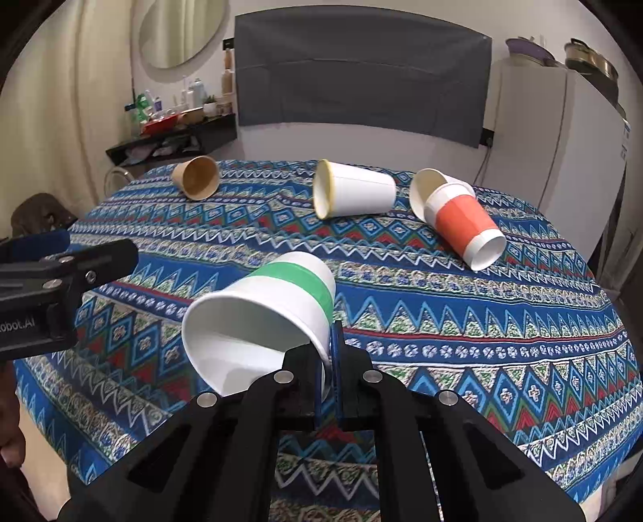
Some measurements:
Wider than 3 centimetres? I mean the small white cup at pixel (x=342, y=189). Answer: Yes.
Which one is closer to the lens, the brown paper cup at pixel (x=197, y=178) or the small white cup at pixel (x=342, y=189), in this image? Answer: The small white cup.
